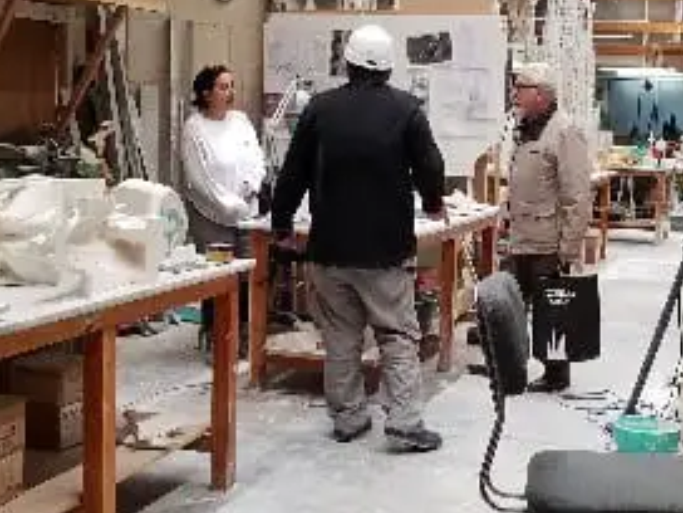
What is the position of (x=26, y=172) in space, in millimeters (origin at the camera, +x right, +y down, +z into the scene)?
(-1508, -407, 5923)

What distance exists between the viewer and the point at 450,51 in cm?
665

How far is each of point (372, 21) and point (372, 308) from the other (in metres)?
2.46

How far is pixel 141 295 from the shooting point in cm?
362

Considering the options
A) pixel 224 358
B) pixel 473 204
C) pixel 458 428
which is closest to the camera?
pixel 224 358

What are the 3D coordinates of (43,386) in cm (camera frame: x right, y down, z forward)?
(-95, 41, 400)

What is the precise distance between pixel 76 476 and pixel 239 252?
2626 mm

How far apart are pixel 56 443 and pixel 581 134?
121 inches

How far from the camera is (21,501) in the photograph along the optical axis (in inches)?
139

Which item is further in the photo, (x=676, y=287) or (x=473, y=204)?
(x=473, y=204)

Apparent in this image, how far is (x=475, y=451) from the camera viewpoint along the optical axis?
491cm

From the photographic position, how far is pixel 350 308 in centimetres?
491

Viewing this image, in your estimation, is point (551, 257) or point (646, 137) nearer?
point (551, 257)

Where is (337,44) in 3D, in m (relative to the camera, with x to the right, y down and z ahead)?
(-0.02, -1.23, 7.04)

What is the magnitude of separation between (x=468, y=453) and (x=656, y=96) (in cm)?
1278

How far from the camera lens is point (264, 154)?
274 inches

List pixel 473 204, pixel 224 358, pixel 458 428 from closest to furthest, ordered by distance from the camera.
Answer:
pixel 224 358
pixel 458 428
pixel 473 204

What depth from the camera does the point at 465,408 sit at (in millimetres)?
5568

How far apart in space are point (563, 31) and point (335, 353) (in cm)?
494

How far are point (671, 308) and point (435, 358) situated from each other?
197 centimetres

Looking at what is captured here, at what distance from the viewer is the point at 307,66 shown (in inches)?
280

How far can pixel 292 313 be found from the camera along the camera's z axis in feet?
21.7

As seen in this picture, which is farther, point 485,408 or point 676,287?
point 485,408
